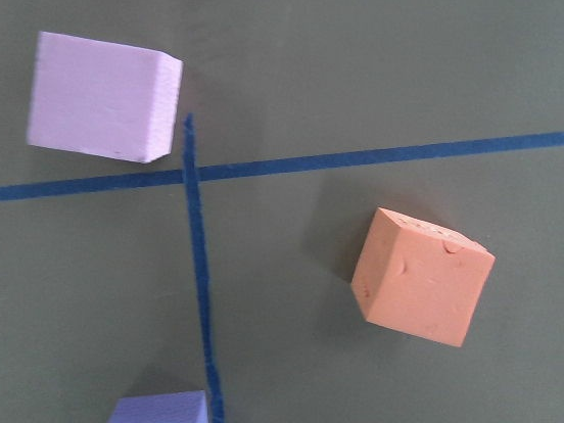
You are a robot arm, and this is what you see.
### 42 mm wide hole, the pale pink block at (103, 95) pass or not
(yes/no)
No

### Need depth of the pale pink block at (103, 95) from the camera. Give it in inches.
I'd estimate 9.8 in.

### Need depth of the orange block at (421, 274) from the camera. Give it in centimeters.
Roughly 27.3 cm from the viewpoint.

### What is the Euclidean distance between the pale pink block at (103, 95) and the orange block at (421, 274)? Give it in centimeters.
~20.0 cm

